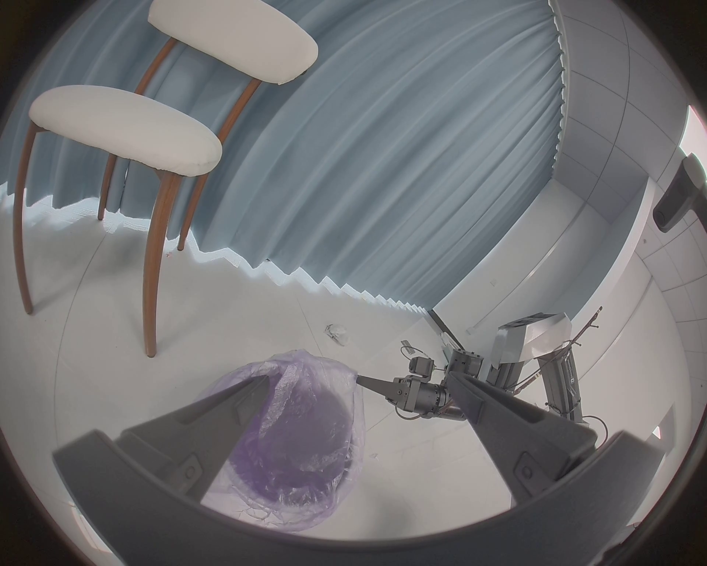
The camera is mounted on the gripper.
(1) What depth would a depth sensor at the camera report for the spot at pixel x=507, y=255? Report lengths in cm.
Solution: 213.4
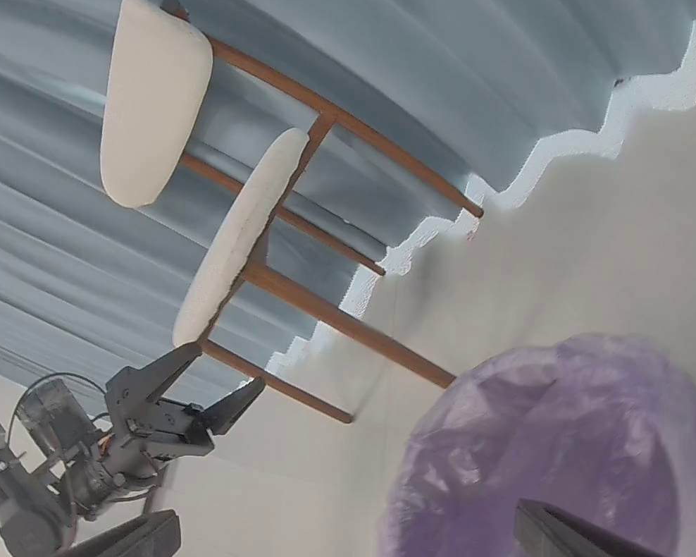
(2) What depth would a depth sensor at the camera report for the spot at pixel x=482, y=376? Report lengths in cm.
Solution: 26.9
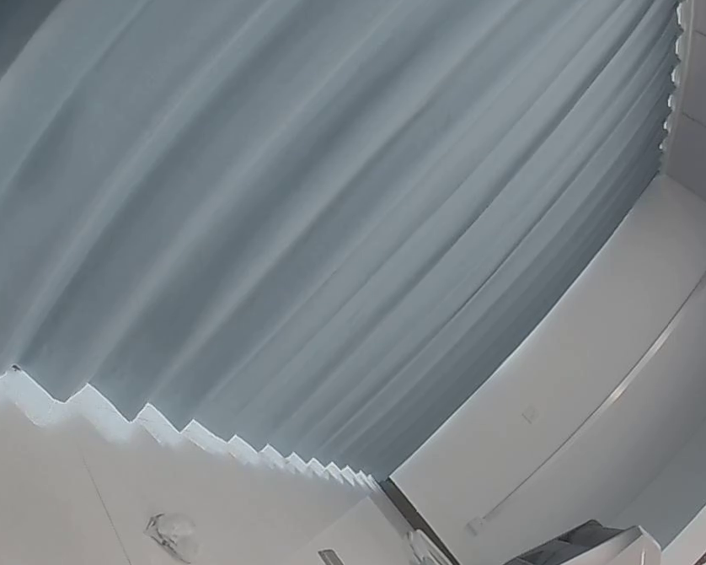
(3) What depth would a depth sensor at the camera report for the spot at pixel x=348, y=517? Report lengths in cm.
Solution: 168.9
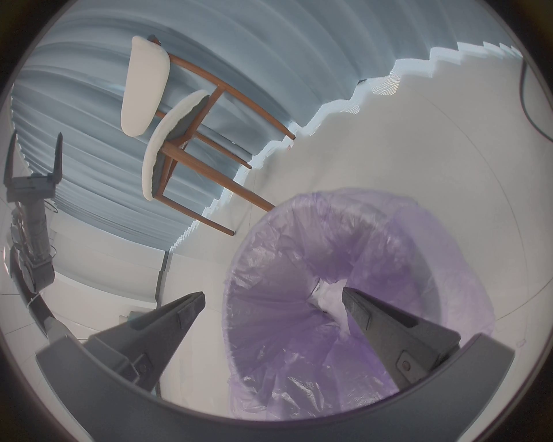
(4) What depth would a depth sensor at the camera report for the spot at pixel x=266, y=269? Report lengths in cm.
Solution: 19.9
